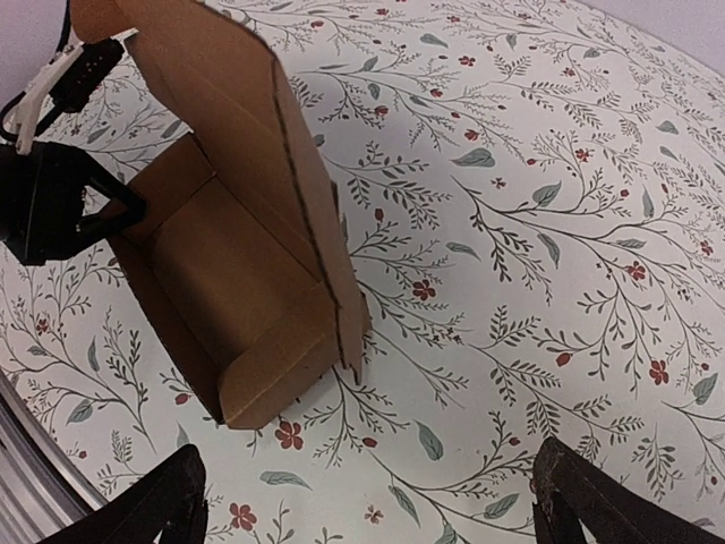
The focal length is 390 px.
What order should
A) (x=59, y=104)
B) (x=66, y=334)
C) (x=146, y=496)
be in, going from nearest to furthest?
1. (x=146, y=496)
2. (x=59, y=104)
3. (x=66, y=334)

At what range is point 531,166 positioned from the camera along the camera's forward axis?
0.902ft

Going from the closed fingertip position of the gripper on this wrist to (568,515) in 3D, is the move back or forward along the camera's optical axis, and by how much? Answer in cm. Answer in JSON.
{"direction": "back", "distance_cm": 1.7}

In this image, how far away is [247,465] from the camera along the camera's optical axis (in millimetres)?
209

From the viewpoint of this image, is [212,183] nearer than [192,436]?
No

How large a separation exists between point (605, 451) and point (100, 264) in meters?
0.400

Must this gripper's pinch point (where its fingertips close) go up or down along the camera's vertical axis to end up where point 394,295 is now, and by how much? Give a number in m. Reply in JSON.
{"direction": "up", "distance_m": 0.036}

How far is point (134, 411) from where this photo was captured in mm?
224

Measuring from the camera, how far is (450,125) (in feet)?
0.968

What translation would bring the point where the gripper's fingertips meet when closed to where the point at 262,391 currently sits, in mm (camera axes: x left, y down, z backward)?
(50, 6, -83)

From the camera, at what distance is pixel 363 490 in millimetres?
200

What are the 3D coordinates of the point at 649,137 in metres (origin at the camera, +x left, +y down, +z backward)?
(-0.270, -0.124, -0.282)

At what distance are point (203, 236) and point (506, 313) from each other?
22.0cm

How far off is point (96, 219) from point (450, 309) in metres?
0.248

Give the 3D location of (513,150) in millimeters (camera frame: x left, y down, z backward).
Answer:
(-119, -95, -282)

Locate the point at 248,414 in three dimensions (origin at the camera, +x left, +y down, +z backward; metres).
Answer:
(0.058, 0.073, -0.179)

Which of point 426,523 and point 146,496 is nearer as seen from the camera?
point 146,496

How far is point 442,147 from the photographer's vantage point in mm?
286

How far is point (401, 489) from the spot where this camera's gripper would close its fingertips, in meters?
0.131

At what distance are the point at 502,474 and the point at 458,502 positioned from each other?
3.1cm

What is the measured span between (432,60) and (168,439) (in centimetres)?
38.4

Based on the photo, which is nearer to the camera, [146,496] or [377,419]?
[146,496]

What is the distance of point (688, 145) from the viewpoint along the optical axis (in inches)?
10.91

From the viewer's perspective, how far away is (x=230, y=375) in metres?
0.204

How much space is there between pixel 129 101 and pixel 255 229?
259 mm

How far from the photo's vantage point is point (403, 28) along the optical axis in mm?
353

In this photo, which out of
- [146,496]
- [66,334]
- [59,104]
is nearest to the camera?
[146,496]
